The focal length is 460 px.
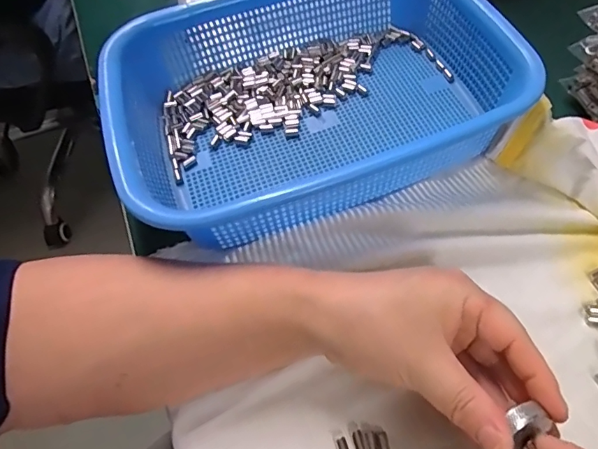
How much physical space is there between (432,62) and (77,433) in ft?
1.680

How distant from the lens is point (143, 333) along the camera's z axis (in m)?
0.250

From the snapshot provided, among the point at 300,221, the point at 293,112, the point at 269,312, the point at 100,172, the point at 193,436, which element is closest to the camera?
the point at 269,312

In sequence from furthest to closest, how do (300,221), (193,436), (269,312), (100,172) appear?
(100,172)
(300,221)
(193,436)
(269,312)

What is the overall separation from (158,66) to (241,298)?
22.6 centimetres

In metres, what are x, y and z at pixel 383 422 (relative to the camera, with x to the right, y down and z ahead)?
(0.049, 0.110, 0.269)

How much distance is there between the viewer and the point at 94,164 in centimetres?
127.2

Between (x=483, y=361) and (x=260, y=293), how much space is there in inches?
4.82

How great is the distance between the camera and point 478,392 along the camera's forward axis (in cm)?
20.9

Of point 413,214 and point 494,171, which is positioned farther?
point 494,171

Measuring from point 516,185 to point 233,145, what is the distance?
0.219m

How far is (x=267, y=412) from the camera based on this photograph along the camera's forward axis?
281 mm

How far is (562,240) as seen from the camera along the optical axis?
0.987 ft

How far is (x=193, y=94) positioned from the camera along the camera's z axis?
0.393m

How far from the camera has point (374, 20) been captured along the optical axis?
40.4 centimetres

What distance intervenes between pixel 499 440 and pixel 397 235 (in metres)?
0.139

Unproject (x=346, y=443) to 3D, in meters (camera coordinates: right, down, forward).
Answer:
(0.028, 0.118, 0.266)

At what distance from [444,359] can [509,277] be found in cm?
10.9

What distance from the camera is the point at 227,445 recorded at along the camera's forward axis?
276 mm

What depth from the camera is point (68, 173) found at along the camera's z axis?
130.0 cm

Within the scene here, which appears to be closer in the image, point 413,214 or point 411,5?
point 413,214

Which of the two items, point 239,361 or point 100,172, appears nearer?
point 239,361

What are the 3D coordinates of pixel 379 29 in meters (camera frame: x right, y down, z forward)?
(0.078, -0.187, 0.411)
